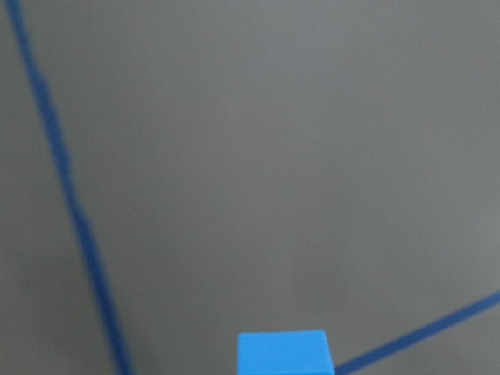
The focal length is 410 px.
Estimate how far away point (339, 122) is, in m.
0.377
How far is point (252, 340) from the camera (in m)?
0.160
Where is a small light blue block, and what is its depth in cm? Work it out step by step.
Position in the image: (292, 355)
Opposite edges: (237, 374), (332, 368)
Size in pixels = √((332 − 237)² + (374 − 368)²) = 95 px
Physical size ≈ 3.6 cm
Depth = focal length × physical size / size in pixels = 410 × 3.6 / 95 = 15.5 cm
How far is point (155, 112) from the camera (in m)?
0.324
